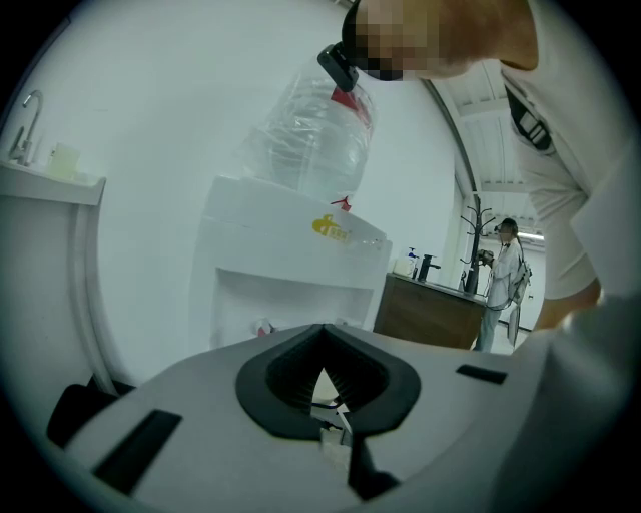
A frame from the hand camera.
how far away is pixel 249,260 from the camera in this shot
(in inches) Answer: Somewhere near 5.9 in.
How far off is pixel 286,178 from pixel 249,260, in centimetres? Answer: Roughly 15.8 cm in a straight line.
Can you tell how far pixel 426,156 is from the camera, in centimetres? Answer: About 87.7 cm.
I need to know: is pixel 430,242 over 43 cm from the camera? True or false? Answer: true
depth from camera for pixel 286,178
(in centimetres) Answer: Its depth is about 23.5 cm.
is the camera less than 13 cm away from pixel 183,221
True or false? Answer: false
